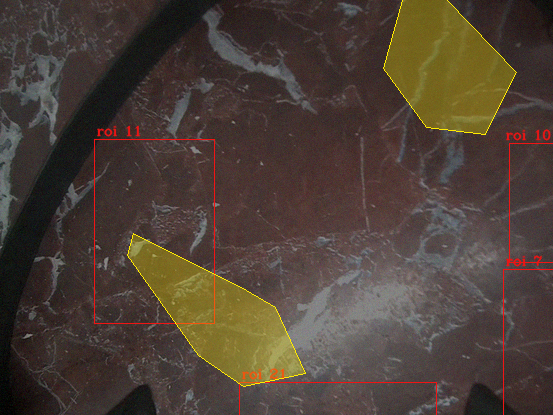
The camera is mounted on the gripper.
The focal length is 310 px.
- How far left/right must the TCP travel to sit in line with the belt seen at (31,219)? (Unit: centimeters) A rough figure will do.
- 25cm left or so.
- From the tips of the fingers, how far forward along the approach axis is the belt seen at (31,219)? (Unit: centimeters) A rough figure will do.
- The belt seen at (31,219) is 18cm ahead.
